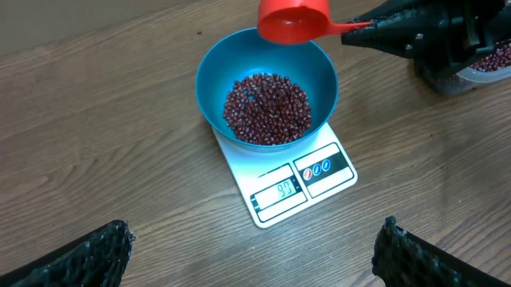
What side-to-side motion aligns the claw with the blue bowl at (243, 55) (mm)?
18mm to the left
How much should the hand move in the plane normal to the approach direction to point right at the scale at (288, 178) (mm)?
42mm to the right and 120mm down
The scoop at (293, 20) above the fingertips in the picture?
yes
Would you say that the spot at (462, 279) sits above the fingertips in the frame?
no
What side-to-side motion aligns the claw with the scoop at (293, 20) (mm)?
33mm to the right
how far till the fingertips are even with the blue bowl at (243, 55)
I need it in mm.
approx. 301mm
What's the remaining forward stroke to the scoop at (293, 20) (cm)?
approx. 18.4cm
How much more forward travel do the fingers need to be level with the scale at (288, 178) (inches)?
approx. 8.5in
